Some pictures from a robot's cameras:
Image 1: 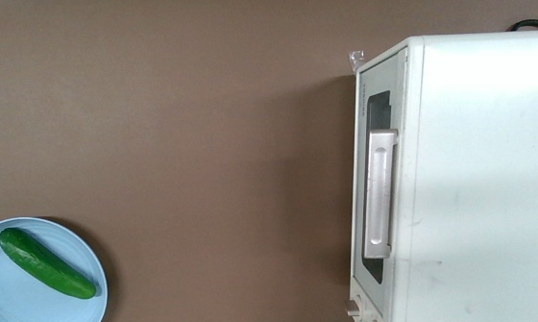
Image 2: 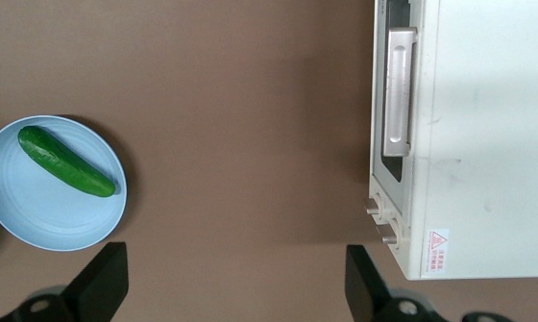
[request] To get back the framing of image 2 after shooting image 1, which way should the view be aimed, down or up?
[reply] down
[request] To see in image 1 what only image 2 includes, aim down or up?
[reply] down
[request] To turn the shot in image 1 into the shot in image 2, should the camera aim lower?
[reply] yes
